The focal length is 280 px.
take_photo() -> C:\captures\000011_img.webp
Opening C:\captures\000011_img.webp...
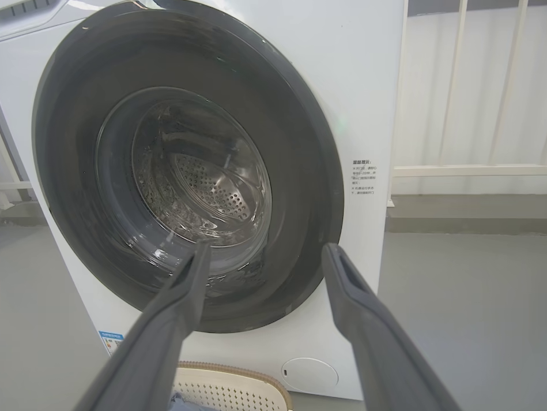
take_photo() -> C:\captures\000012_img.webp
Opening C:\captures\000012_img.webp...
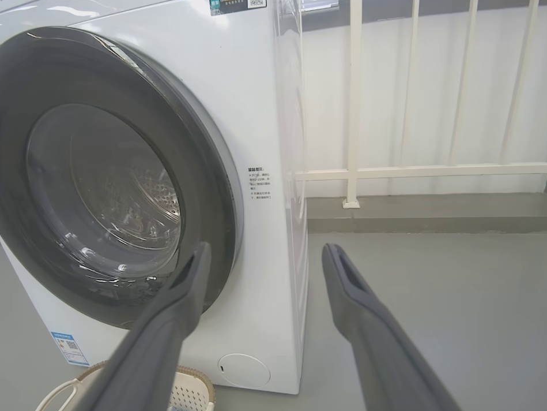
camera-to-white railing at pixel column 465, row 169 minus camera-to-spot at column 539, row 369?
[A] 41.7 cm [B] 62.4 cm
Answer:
B
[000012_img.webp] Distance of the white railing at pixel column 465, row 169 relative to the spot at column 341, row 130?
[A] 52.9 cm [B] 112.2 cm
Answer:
A
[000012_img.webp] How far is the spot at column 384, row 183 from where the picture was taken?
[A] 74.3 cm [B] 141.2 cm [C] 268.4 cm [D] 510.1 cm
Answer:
B
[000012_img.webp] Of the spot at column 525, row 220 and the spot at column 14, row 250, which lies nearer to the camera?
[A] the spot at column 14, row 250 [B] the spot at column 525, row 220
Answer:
A
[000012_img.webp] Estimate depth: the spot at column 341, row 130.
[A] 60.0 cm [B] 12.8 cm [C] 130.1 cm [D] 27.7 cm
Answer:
C
